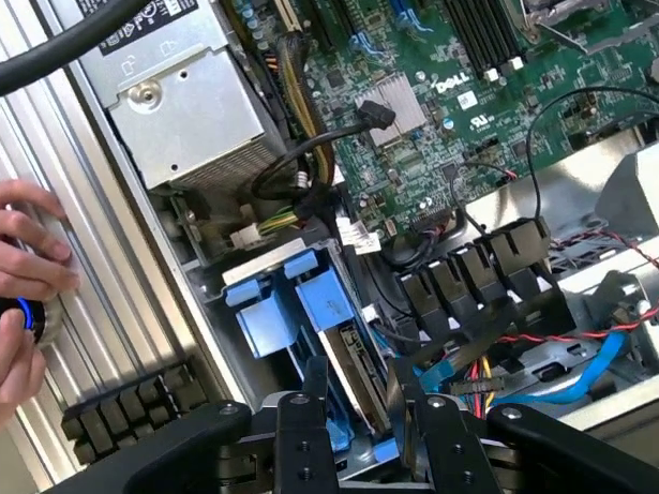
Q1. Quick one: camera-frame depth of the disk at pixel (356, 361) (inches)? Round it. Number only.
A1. 9

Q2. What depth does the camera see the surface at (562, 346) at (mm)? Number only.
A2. 266

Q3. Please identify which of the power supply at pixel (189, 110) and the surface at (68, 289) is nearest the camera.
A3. power supply at pixel (189, 110)

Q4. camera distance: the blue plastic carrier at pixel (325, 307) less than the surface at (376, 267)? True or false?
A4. true

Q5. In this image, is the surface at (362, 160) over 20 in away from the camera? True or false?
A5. false

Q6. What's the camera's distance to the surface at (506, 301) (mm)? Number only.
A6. 211

